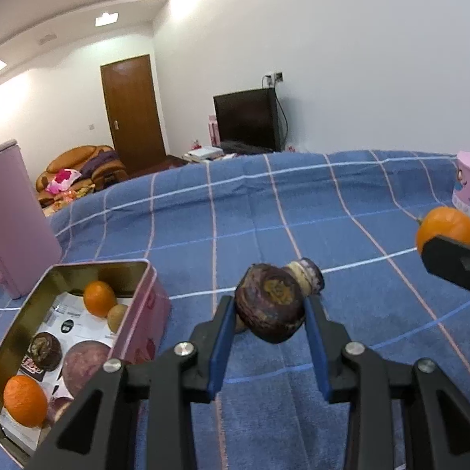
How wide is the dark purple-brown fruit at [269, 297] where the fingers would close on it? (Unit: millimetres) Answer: 36
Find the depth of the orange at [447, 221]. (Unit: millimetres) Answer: 94
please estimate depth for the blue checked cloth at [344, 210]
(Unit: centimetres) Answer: 32.4
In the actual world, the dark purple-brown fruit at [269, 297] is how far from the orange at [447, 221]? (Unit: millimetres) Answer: 94
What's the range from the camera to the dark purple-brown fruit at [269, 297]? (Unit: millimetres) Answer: 113
